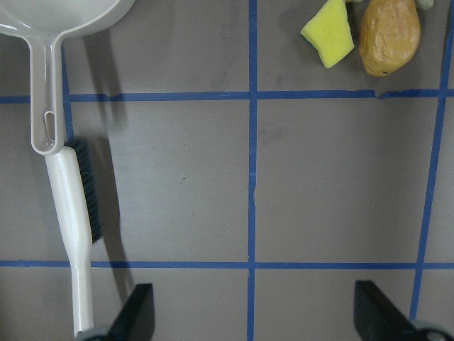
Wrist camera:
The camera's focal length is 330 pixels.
If the picture stays fixed, which way must the frame move to put the sponge in the centre, right or left?
A: left
B: right
Answer:
B
Panning a tight window horizontally from the white brush handle at [62, 163] toward the sponge: is that a pan to the right or left?
A: right
B: left
Answer:
A
To slide the dustpan handle at [46, 96] to the nearest side edge of the photo, which way should it move, right or left?
A: right
B: left
Answer:
B
